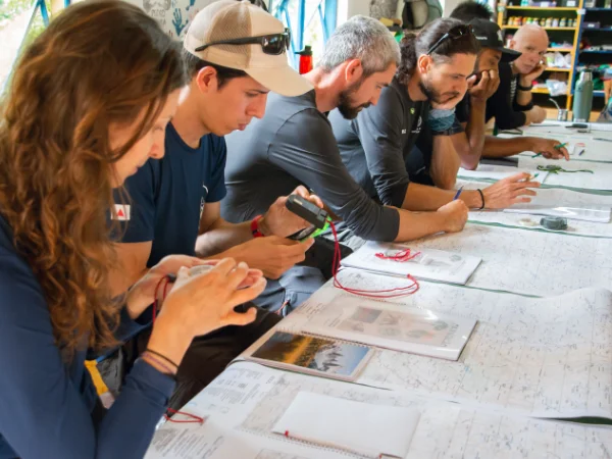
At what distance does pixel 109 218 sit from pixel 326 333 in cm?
51

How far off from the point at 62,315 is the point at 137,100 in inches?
11.2

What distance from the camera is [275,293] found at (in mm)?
1943

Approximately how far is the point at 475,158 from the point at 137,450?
8.24ft

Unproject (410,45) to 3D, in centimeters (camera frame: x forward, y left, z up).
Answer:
(247, -40, 71)

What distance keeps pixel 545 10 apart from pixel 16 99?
808 cm

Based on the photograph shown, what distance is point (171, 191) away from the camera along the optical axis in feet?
4.93

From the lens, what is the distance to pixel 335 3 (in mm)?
6211

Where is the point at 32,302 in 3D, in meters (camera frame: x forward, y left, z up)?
(0.76, 0.32, -0.09)

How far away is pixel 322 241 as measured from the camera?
2.23m

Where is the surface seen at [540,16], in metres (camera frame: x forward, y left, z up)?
(7.78, -2.83, 2.57)

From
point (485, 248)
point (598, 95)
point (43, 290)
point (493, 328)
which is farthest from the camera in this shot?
point (598, 95)

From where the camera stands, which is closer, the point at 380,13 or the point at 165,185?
the point at 165,185

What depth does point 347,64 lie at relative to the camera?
201 cm

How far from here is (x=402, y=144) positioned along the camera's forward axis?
2.47m

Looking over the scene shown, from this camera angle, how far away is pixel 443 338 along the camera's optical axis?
126 cm

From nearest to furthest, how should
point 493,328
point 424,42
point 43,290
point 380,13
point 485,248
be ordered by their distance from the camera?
point 43,290 → point 493,328 → point 485,248 → point 424,42 → point 380,13

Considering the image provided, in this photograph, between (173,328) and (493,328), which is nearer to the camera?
(173,328)

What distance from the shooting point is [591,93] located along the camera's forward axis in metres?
4.86

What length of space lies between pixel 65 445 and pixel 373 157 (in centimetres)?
167

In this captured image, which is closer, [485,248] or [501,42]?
[485,248]

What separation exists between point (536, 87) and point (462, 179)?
557 cm

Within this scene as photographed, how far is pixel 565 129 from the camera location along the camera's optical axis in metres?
4.36
